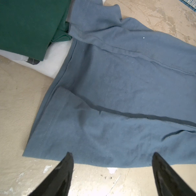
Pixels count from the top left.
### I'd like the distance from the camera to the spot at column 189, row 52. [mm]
About 263 mm

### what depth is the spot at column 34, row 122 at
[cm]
About 18.3 cm

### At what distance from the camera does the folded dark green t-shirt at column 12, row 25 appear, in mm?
About 155 mm

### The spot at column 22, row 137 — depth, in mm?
About 181 mm

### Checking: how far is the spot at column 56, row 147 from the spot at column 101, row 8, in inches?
About 9.3 in

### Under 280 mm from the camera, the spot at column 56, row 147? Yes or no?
Yes

